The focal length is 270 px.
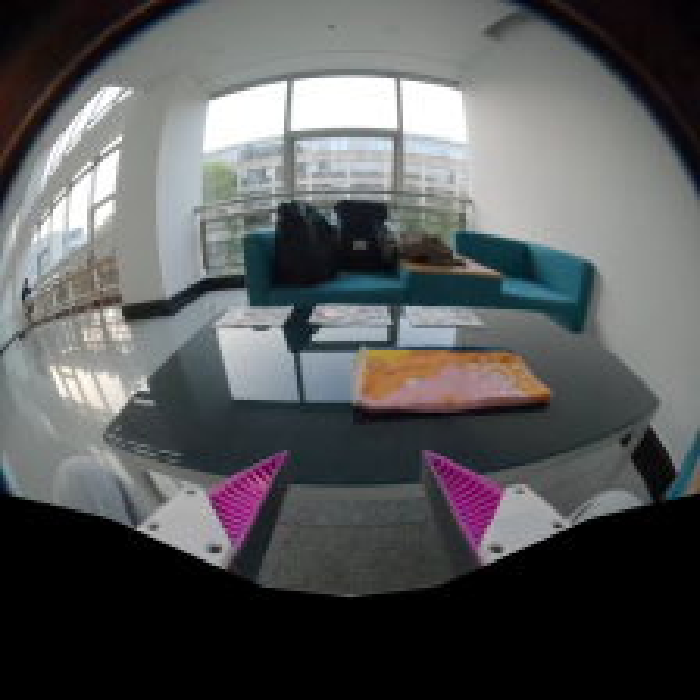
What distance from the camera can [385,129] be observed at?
2.407 meters

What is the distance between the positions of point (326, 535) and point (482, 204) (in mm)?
3016

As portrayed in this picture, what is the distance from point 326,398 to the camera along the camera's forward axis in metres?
0.423

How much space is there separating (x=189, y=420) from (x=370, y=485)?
11.38 inches

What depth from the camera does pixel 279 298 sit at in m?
1.144

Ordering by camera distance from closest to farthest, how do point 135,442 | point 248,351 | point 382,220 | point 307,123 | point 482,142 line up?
point 135,442, point 248,351, point 382,220, point 482,142, point 307,123

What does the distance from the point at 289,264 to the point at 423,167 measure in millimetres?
2549

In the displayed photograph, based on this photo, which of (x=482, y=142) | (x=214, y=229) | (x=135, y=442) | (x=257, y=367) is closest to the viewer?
(x=135, y=442)

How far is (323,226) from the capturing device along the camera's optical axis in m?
1.305

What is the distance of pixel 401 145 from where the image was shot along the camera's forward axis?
2.477 m

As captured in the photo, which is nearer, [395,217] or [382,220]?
[382,220]

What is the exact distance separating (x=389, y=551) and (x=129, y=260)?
3.349m

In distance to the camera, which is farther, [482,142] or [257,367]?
[482,142]

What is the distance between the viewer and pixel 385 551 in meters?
0.615

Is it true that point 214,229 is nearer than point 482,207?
No

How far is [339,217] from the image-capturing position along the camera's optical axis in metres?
1.460

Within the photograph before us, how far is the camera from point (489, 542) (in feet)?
0.208

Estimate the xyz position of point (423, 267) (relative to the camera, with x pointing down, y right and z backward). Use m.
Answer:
(-0.356, 0.317, -1.125)

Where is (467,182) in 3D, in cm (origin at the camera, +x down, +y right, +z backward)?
(-196.7, 137.9, -257.0)

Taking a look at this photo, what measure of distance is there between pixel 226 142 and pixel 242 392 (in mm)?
3638

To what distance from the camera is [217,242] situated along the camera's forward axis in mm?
2965

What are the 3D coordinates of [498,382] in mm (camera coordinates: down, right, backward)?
(59, 258, -426)

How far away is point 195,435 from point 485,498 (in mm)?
377
